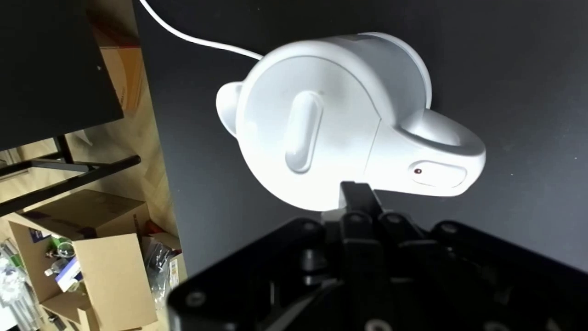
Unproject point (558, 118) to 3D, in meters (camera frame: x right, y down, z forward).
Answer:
(0.247, -0.046, 0.316)

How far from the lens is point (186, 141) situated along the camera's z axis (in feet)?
1.768

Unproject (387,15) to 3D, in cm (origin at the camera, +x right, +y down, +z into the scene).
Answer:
(9.6, -15.8, 35.1)

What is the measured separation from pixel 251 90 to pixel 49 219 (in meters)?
1.955

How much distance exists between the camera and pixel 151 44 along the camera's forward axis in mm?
504

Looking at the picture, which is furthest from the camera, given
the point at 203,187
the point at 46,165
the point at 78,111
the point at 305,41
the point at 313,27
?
the point at 46,165

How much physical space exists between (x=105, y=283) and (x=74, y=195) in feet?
2.283

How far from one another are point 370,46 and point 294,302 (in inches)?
7.87

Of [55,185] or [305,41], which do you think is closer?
[305,41]

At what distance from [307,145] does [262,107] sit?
0.141ft

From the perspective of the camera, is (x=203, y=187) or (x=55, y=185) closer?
(x=203, y=187)

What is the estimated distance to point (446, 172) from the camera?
215 millimetres

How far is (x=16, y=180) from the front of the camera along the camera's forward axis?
2279mm

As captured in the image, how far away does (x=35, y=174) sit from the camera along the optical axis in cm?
213.1

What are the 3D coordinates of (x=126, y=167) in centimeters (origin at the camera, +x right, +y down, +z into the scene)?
(-86.7, -0.2, 172.3)

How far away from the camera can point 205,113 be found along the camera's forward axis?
19.79 inches

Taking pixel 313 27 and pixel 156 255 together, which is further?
pixel 156 255

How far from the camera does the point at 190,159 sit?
548 millimetres

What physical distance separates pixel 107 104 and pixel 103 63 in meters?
0.089

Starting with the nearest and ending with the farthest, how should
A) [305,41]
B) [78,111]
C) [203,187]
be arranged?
[305,41], [203,187], [78,111]

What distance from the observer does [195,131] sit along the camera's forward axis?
52.4cm

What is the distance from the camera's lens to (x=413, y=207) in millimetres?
410

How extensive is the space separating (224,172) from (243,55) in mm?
180
